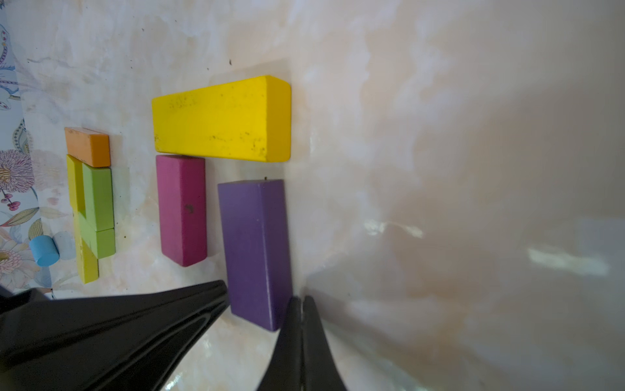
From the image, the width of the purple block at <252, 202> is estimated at three centimetres.
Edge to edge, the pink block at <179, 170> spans three centimetres.
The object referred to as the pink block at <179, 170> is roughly six centimetres long.
